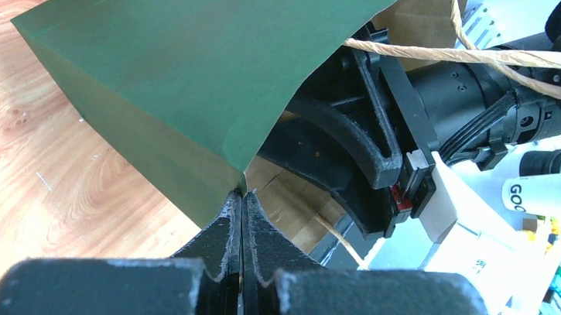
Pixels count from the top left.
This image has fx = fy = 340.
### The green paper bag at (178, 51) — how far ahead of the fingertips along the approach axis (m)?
Around 0.070 m.

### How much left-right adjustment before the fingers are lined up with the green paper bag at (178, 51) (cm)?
3.3 cm left.

